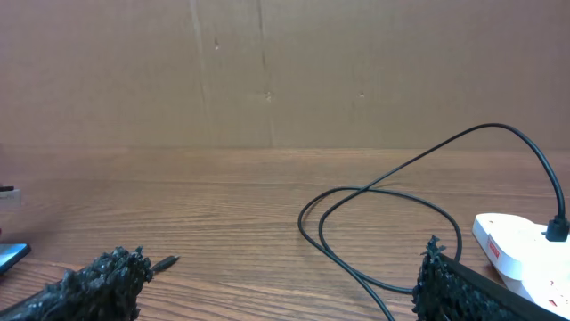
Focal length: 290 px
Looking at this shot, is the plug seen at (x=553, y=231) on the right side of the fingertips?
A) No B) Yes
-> B) Yes
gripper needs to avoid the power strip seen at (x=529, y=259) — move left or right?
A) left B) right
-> A) left
